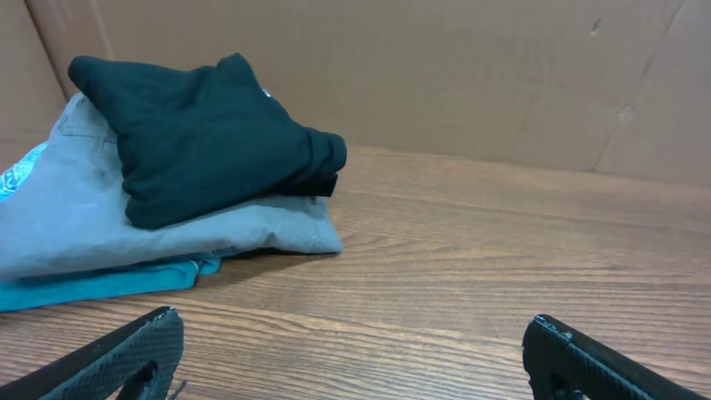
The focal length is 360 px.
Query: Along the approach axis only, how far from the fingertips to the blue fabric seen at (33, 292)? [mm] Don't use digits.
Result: one hundred forty-five millimetres
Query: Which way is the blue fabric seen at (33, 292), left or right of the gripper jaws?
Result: left
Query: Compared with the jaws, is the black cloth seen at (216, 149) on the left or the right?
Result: left
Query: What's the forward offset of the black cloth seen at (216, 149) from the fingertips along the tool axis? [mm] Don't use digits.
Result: two hundred fourteen millimetres
